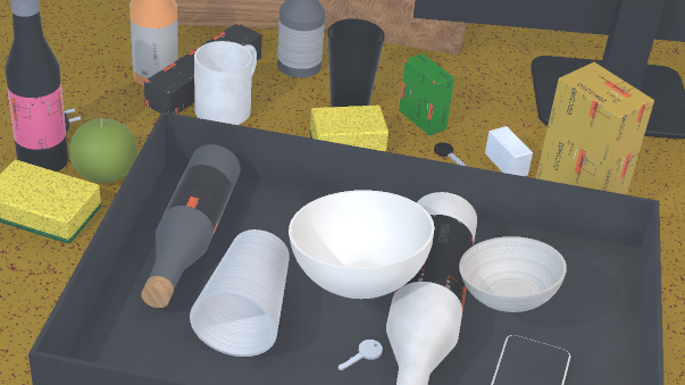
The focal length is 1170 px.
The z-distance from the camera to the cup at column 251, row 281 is 4 ft.
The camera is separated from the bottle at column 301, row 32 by 5 ft.
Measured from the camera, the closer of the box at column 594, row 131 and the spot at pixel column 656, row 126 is the box at column 594, row 131.
